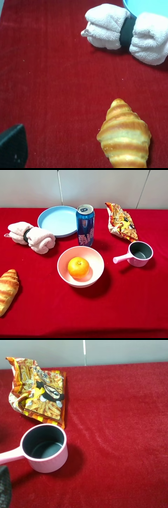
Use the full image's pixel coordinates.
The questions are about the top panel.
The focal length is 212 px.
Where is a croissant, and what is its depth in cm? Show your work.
Location: (124, 136)
Opposite edges: (100, 130), (150, 138)
Size in the image = √((150 - 100)² + (138 - 130)²) = 51 px
True size ≈ 8.2 cm
Depth = focal length · true size / size in the image = 212 · 8.2 / 51 = 34.1 cm
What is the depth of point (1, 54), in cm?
46.6
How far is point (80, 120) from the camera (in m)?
0.39
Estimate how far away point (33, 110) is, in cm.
39.8
